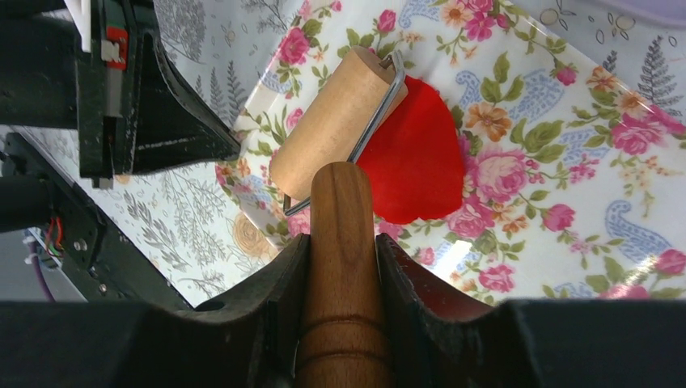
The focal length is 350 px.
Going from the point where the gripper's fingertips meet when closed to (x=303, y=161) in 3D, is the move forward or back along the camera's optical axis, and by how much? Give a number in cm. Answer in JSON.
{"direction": "forward", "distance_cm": 5.9}

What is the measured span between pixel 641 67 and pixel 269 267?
0.20 meters

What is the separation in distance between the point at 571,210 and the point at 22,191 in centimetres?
51.8

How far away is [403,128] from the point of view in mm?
217

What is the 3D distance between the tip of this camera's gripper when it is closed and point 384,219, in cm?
9.2

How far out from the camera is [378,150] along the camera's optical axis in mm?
227

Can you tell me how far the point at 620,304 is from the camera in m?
0.03

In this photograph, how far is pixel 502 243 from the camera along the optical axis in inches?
8.26

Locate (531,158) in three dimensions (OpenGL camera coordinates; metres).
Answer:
(0.104, 0.023, -0.197)

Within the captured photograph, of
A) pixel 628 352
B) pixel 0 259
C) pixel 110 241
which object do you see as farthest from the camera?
pixel 0 259

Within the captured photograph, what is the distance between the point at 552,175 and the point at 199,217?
11.10 inches

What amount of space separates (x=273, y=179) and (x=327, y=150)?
0.04m

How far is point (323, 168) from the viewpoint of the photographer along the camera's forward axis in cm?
15.4

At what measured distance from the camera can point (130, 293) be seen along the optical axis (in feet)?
1.26

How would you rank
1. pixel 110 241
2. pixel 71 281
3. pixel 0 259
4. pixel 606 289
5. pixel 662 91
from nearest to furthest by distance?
pixel 662 91 < pixel 606 289 < pixel 110 241 < pixel 71 281 < pixel 0 259

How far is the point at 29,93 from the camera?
0.16 meters

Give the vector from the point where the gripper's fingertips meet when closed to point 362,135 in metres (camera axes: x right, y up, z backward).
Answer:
(0.009, 0.052, -0.037)

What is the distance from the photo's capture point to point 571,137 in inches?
7.37

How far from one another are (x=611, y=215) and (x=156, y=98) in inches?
10.28

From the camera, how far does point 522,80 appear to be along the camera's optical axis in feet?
0.63

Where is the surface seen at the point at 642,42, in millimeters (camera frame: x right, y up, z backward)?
(144, 75, -168)

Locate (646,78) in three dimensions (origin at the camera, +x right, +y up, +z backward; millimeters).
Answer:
(147, 58, -169)

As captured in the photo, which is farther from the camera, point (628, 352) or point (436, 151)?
point (436, 151)

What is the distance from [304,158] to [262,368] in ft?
0.49

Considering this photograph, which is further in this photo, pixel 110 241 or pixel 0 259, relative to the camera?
pixel 0 259

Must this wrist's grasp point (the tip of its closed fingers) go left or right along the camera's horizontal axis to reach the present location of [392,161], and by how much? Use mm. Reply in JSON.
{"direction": "right", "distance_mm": 30}

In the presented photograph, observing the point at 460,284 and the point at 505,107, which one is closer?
the point at 505,107
